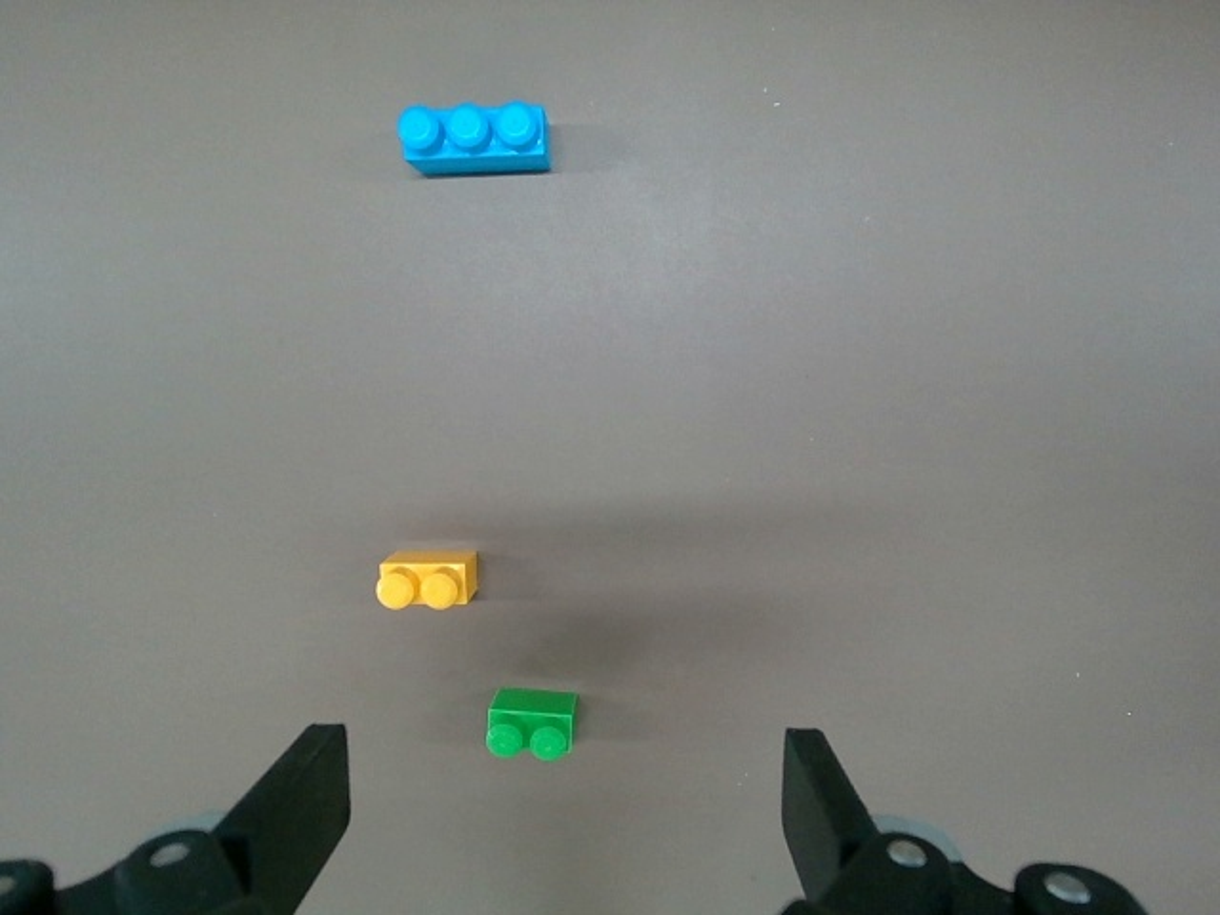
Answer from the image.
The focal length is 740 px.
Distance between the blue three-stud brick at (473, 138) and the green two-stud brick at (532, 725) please ~16.0 in
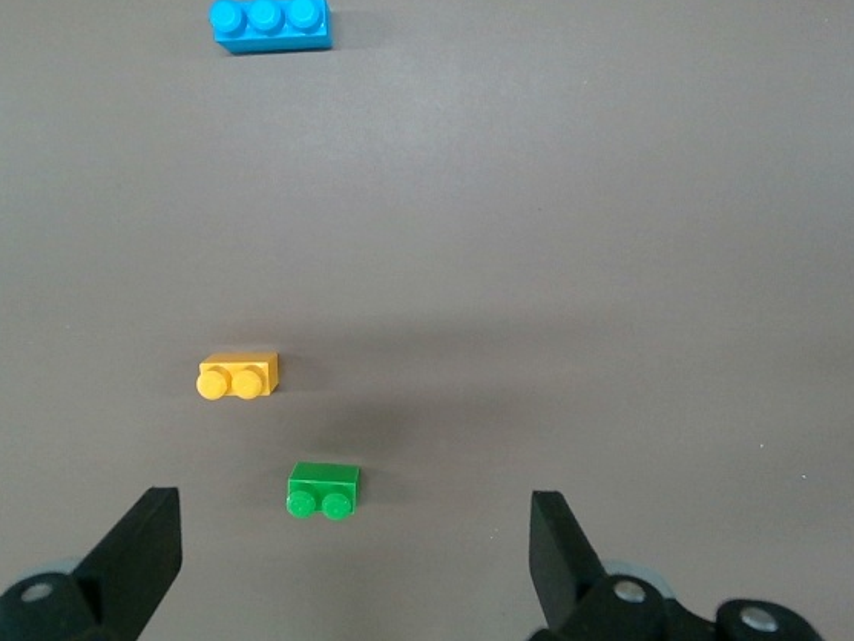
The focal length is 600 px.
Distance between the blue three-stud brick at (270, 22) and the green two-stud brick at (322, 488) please ~15.9 in
